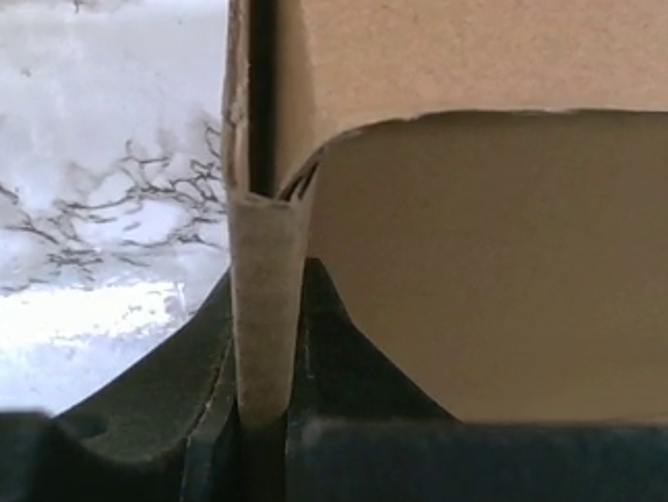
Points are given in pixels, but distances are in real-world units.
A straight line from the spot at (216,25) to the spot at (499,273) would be 13.0 centimeters long.
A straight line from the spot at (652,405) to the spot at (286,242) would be 19.8 centimeters long.
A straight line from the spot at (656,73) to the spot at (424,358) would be 13.6 centimeters long.
